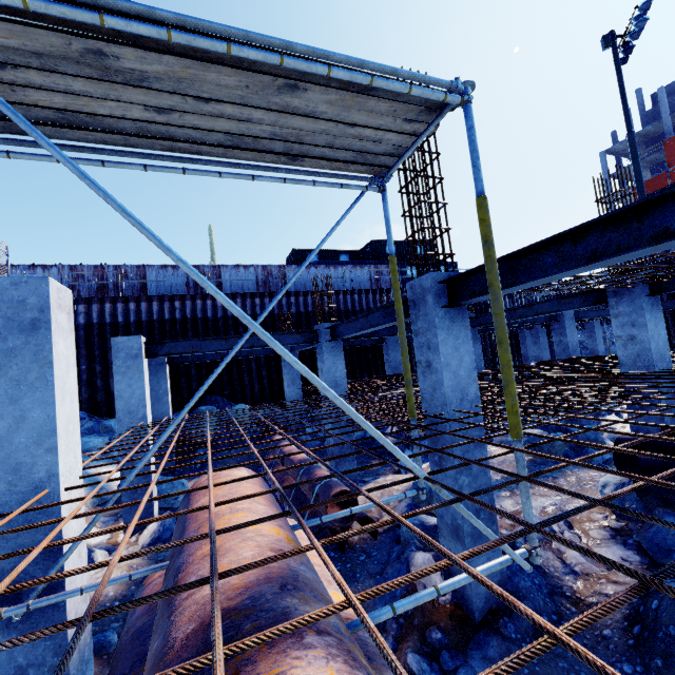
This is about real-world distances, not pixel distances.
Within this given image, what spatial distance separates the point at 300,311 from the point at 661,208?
17473 mm

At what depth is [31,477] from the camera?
3.02 meters

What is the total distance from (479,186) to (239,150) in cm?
238

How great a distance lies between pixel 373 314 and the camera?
7.07 metres

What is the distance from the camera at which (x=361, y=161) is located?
12.9 feet

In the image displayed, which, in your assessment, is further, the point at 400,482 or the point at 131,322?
the point at 131,322

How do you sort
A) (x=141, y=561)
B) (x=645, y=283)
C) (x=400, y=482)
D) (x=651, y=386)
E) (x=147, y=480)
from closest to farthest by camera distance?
(x=400, y=482) < (x=651, y=386) < (x=141, y=561) < (x=645, y=283) < (x=147, y=480)

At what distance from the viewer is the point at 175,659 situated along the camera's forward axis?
68.3 inches

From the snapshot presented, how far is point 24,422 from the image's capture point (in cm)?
305

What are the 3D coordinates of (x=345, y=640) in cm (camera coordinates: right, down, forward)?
(4, 163, 182)

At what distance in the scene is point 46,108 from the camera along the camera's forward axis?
108 inches

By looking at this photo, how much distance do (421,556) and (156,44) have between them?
6.75 meters

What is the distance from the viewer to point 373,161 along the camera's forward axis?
3.96 meters

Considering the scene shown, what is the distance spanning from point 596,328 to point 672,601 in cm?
2233

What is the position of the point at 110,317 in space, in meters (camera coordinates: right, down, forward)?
(-10.79, -0.93, 16.02)

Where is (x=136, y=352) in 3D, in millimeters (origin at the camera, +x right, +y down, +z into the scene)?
(-4635, 353, 7785)

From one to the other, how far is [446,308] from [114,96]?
14.1 ft

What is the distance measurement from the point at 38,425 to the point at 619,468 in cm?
764

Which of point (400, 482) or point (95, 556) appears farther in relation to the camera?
point (95, 556)

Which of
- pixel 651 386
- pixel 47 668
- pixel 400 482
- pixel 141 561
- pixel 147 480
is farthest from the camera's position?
pixel 147 480

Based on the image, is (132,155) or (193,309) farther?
(193,309)

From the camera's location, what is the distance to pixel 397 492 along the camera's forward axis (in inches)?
332

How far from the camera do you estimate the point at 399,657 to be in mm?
4238
